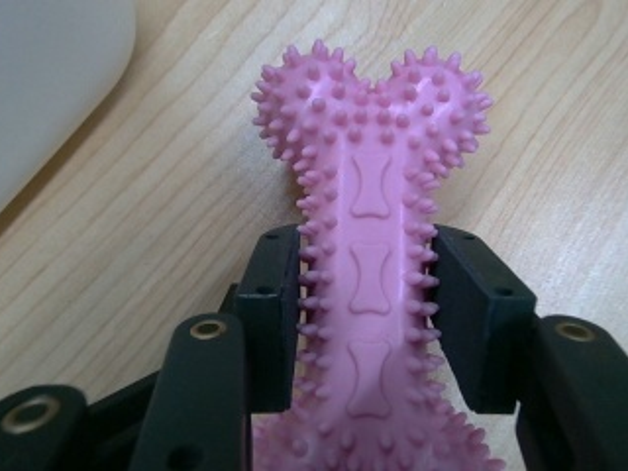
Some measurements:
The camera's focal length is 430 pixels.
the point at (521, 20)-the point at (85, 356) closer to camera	The point at (85, 356).
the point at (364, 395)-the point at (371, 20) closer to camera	The point at (364, 395).
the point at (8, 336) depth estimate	13 cm.
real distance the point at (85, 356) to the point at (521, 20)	18 cm.
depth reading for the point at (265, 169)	13 cm.
